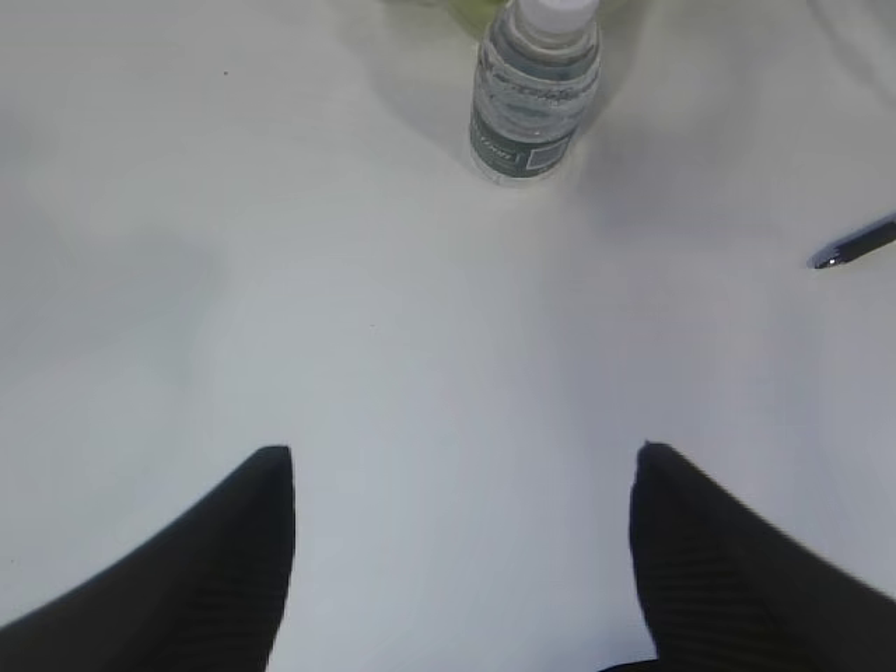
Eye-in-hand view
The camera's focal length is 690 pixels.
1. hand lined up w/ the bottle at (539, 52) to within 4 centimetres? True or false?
False.
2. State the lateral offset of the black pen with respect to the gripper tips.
Right 22.7 centimetres.
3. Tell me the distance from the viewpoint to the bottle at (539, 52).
28.9 centimetres.
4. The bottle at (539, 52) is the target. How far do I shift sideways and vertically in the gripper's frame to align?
Right 3.4 centimetres and up 7.1 centimetres.
